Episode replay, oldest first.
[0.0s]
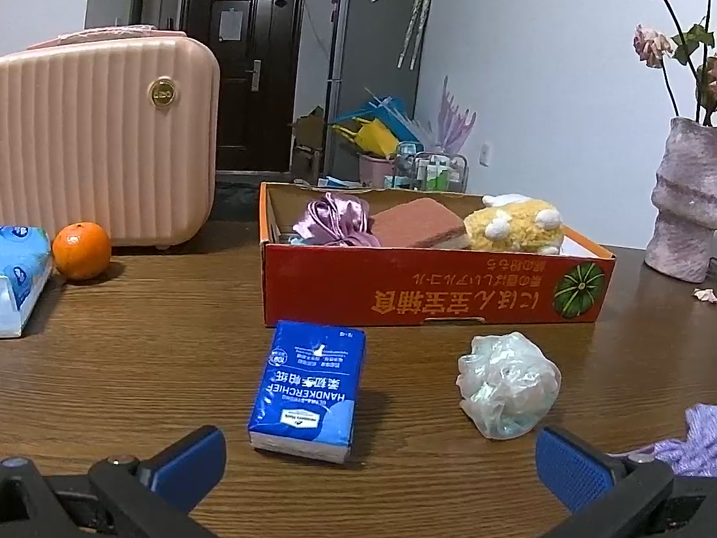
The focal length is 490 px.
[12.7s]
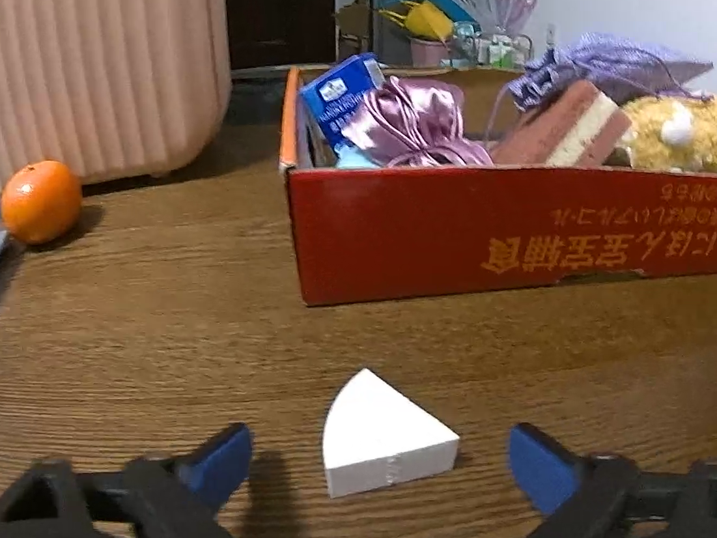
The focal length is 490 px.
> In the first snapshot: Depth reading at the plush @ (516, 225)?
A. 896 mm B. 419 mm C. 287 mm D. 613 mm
B
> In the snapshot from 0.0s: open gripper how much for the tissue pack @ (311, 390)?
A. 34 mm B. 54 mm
B
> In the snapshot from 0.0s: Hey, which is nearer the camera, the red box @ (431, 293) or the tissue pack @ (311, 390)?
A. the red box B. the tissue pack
B
